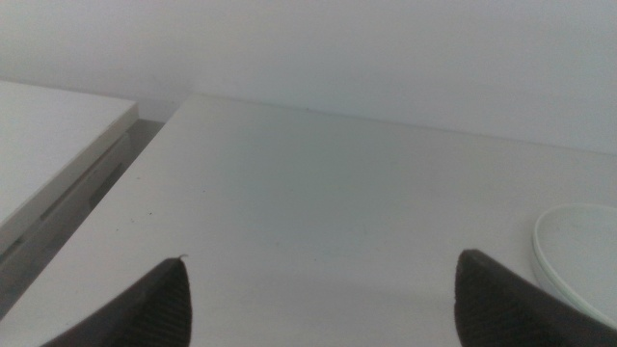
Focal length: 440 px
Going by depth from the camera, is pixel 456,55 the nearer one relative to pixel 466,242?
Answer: No.
